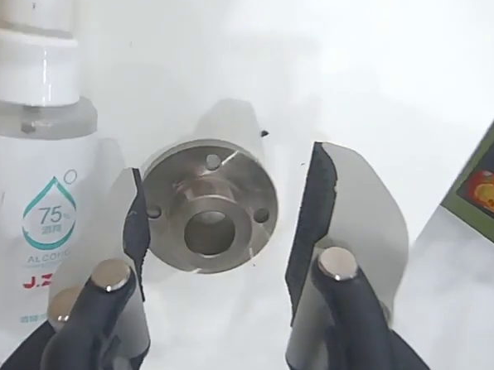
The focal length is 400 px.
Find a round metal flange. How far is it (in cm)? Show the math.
Location: (210, 218)
Opposite edges: (204, 140), (219, 271)
Span in pixels = √((219 - 204)² + (271 - 140)²) = 132 px
True span ≈ 5.2 cm
Distance from the camera = focal length × true span / span in pixels = 400 × 5.2 / 132 = 15.8 cm
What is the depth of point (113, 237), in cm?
9.9
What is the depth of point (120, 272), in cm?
8.7
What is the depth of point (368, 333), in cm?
7.4
